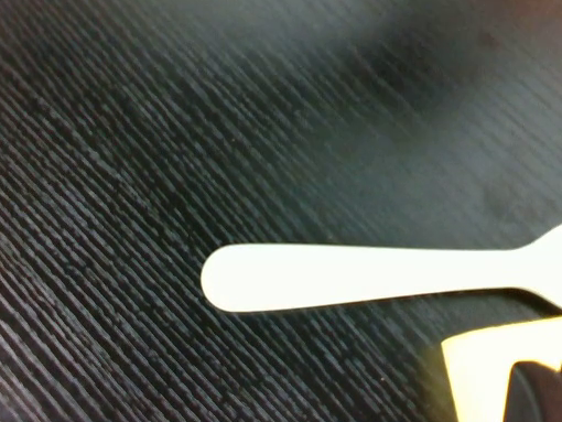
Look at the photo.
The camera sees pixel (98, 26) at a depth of 25.8 cm.
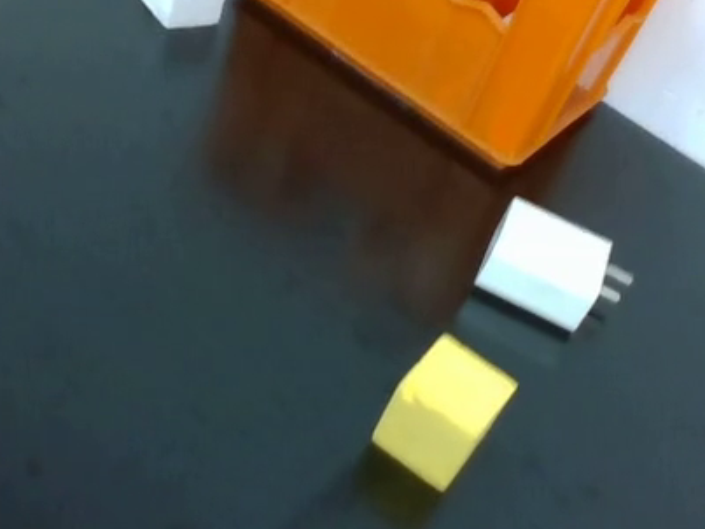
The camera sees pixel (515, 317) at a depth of 49.7 cm.
